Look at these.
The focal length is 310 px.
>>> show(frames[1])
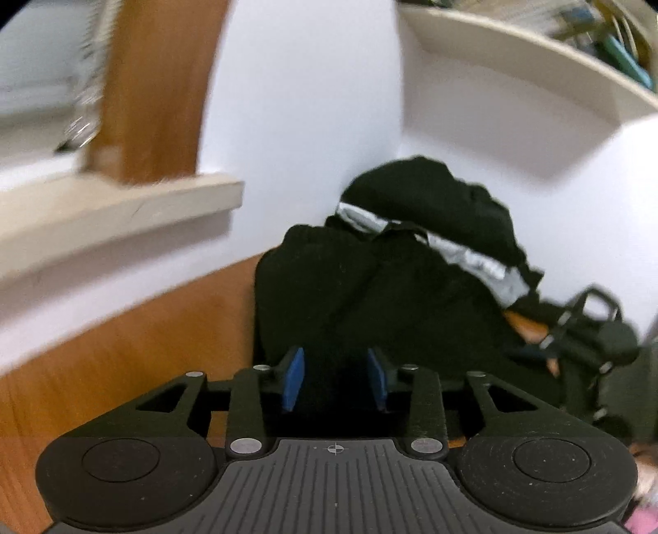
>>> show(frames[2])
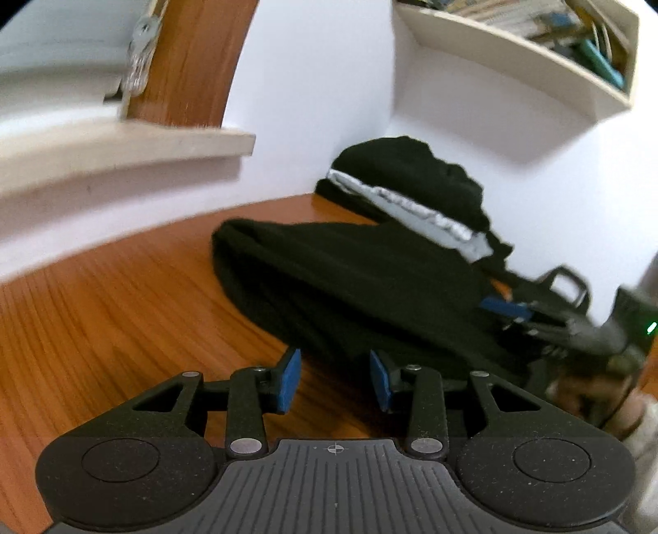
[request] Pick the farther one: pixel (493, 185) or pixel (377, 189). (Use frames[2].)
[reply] pixel (493, 185)
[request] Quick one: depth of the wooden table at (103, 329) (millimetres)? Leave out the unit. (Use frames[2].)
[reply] 167
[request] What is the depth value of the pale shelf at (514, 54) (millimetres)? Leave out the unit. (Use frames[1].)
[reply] 402
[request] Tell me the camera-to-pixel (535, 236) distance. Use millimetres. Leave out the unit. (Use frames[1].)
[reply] 632
